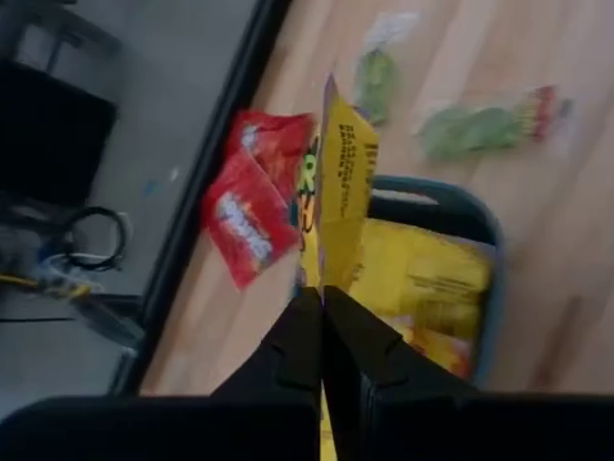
the spot at pixel (224, 313) distance from viewpoint: 30.2 centimetres.
the spot at pixel (101, 81)–the yellow candy packet at (342, 168) distance: 270.2 centimetres.
more distant of the yellow candy packet at (342, 168) / the spot at pixel (549, 398): The yellow candy packet at (342, 168).
estimated 3D distance, the spot at pixel (55, 35) to the spot at pixel (549, 398): 295.8 centimetres.
which farther the spot at pixel (306, 342) or the spot at pixel (445, 160): The spot at pixel (445, 160).
the spot at pixel (445, 160) to the spot at pixel (118, 101) straight line: 236.2 centimetres.
measured depth of the spot at pixel (55, 35): 230.9 centimetres.
